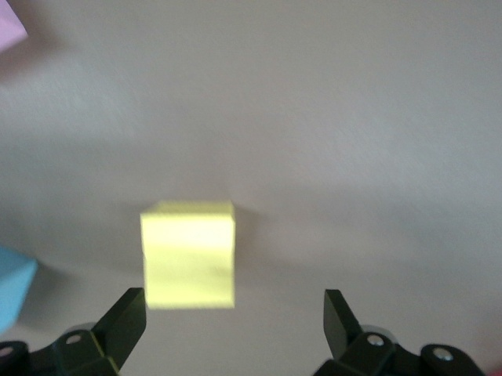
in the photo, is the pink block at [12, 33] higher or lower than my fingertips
higher
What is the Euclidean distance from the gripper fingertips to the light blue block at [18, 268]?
190 mm
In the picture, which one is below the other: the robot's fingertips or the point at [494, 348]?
the point at [494, 348]
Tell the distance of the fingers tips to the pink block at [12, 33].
261 mm
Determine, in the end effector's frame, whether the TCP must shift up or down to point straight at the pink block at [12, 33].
up
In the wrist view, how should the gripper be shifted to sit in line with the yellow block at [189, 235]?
32 mm to the left, 30 mm up
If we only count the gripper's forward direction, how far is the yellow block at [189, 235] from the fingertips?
39 mm
